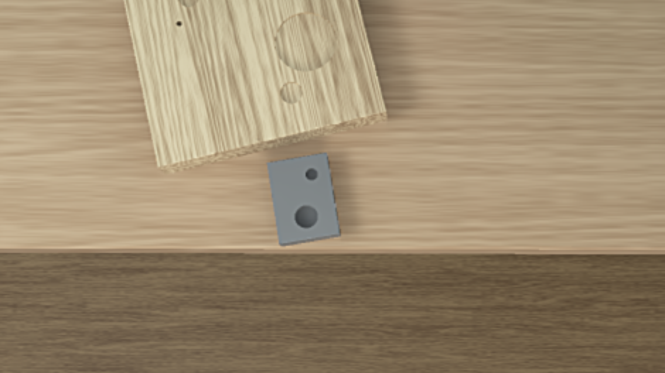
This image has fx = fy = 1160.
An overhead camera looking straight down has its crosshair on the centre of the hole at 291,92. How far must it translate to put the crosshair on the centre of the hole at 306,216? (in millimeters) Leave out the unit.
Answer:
96
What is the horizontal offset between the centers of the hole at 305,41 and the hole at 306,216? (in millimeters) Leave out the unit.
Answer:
136
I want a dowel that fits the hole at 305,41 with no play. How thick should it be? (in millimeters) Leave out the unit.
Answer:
49
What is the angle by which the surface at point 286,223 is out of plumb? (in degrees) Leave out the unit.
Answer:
89
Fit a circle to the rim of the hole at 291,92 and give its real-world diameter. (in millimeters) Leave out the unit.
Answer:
17
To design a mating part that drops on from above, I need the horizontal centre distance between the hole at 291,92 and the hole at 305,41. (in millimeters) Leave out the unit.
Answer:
43
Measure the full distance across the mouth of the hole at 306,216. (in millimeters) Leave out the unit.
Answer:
18
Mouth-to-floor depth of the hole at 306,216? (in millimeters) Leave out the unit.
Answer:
8
